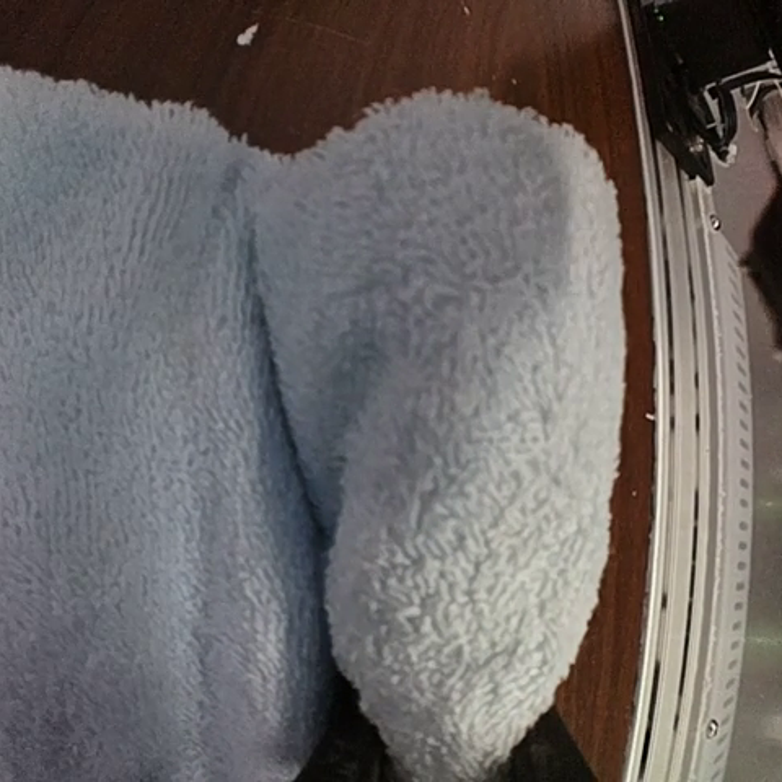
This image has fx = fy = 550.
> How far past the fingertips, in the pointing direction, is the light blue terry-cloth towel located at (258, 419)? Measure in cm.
0.8 cm.
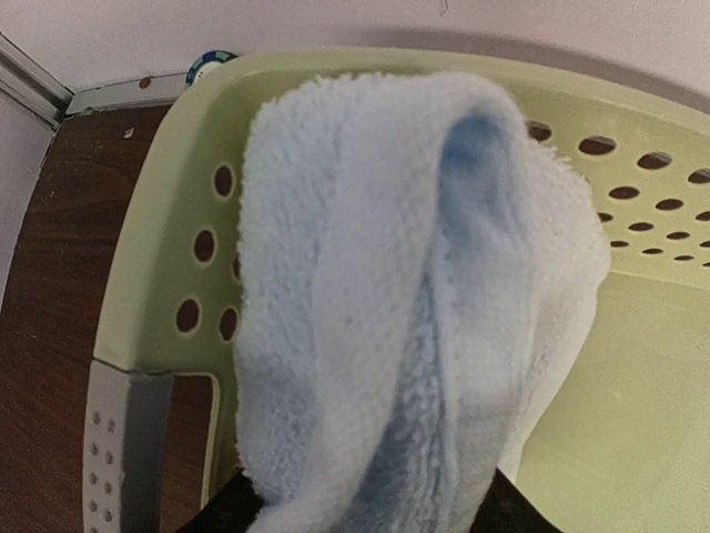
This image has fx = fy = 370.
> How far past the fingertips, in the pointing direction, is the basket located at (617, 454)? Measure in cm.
0.8 cm.
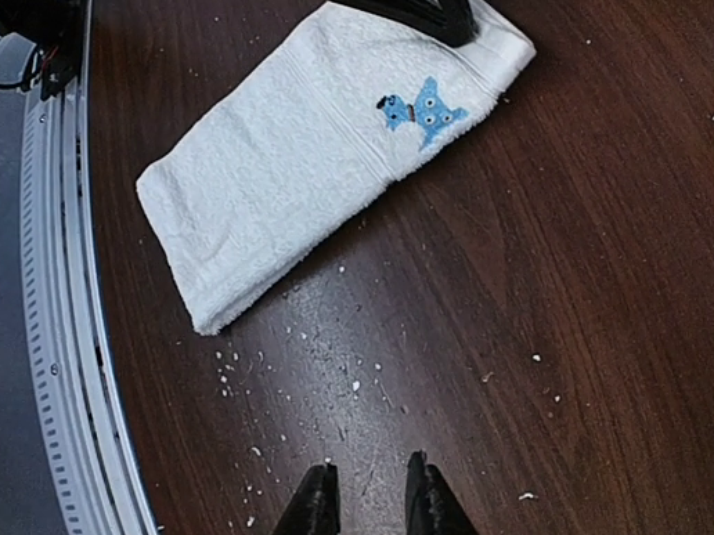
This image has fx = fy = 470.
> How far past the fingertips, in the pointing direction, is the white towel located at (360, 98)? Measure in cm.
20.1 cm.
